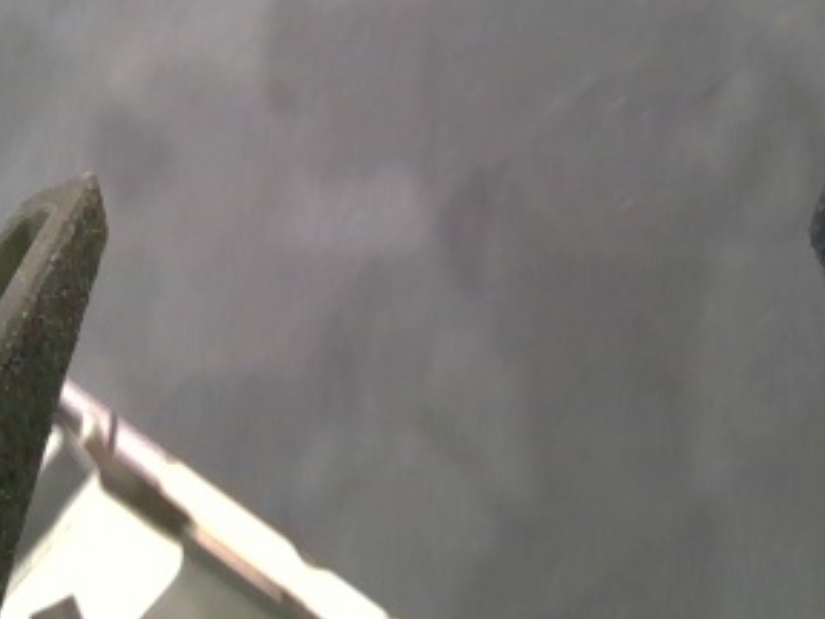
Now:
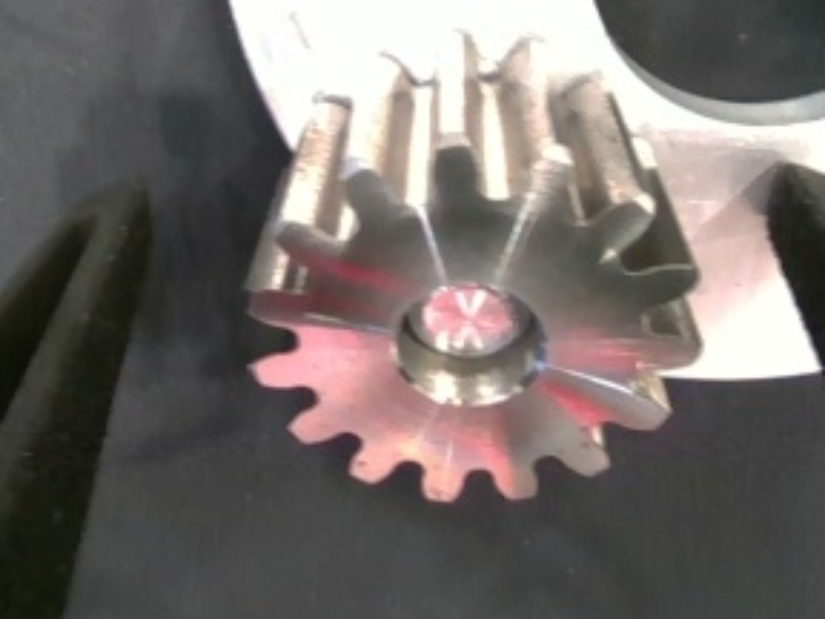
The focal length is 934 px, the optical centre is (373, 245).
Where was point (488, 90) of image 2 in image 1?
out of view
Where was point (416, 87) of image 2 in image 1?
out of view
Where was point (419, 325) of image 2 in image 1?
out of view
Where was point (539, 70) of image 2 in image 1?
out of view
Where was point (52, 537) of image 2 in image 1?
on the gripper
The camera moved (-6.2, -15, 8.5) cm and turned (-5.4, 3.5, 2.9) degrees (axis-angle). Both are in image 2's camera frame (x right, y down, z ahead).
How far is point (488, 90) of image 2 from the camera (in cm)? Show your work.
Same point in image 1: out of view, so can't triangulate
Depth by eye ≈ 11.2 cm
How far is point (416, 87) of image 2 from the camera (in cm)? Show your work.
Same point in image 1: out of view, so can't triangulate
Depth by eye ≈ 11.8 cm
